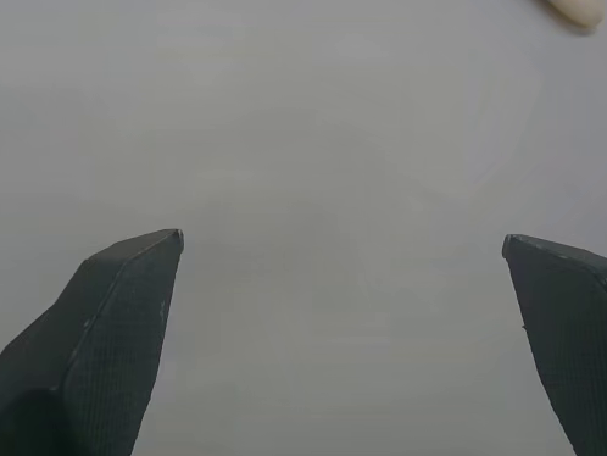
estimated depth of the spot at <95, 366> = 6.3 centimeters
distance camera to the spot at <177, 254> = 10.0 centimeters
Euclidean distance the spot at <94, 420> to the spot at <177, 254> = 4.2 centimeters
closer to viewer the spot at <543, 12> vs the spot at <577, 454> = The spot at <577, 454>
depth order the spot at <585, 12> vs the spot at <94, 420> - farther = The spot at <585, 12>
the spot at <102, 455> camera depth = 6.5 centimeters
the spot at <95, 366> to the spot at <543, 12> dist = 23.7 centimeters
